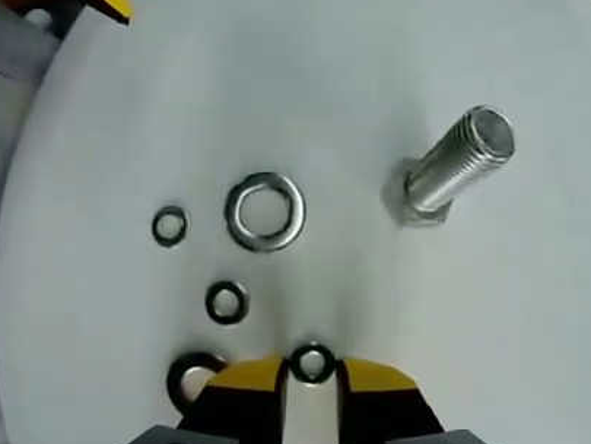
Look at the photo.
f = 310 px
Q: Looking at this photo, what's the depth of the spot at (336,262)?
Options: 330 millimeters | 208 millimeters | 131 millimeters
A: 131 millimeters
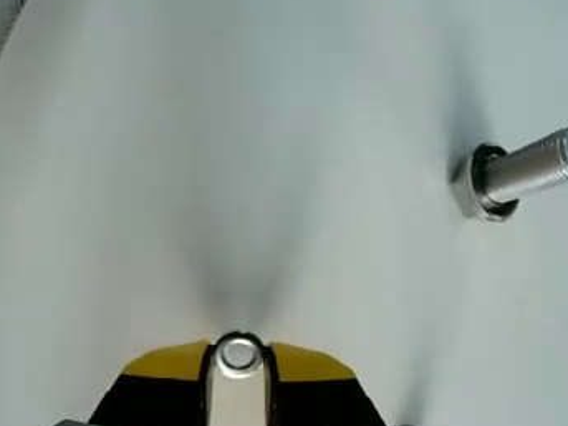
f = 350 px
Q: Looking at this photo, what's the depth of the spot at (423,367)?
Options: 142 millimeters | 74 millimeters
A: 142 millimeters
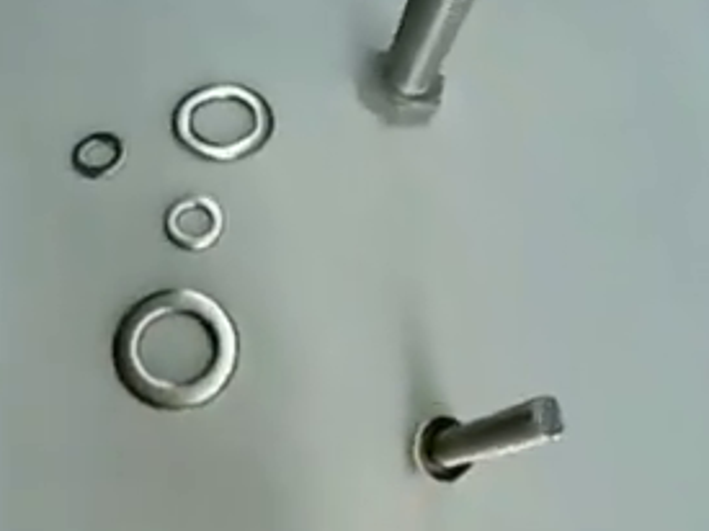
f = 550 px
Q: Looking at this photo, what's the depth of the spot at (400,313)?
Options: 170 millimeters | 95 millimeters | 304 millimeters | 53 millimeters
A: 170 millimeters
